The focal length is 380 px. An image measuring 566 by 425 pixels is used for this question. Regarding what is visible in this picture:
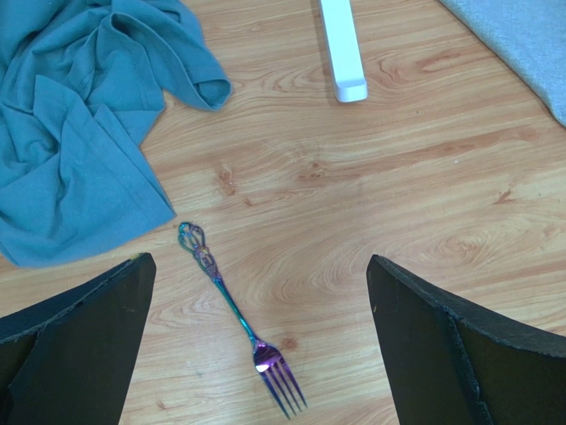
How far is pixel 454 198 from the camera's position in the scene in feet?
1.301

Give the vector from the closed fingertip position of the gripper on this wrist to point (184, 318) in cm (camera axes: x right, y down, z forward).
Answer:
(-8.6, 8.1, 21.3)

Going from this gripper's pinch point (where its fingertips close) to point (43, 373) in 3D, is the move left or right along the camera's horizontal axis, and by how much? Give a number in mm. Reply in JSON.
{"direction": "left", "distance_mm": 38}

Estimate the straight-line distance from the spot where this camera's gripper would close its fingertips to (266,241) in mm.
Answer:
230

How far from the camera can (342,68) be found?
1.283ft

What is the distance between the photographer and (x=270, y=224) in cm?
38.1

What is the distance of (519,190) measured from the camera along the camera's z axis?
15.82 inches

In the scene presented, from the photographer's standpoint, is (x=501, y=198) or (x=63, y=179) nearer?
(x=63, y=179)

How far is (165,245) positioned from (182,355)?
0.106 meters

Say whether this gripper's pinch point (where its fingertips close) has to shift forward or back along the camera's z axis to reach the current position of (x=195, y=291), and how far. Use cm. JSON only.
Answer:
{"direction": "forward", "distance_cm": 21.8}

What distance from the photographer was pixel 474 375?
0.251ft

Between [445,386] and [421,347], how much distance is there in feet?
0.043

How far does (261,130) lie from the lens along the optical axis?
397 millimetres

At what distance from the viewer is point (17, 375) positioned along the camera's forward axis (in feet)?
0.209

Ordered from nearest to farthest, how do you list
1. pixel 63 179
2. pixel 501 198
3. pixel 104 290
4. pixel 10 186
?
1. pixel 104 290
2. pixel 10 186
3. pixel 63 179
4. pixel 501 198

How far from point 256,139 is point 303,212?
89mm

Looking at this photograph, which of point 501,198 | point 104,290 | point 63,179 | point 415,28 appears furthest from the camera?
point 415,28

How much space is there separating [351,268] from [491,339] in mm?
309

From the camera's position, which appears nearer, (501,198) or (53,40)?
(53,40)

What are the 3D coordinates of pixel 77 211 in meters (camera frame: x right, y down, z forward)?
(-0.200, -0.001, 0.360)

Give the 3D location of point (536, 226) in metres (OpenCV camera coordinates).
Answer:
(0.255, 0.015, 0.397)

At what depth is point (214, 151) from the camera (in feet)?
1.280

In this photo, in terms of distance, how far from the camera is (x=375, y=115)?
1.333 feet

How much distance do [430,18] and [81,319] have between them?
1.527 ft

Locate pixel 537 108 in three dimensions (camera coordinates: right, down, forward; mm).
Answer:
(269, -110, 418)

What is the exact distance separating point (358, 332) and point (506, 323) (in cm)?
29.7

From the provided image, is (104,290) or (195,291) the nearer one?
(104,290)
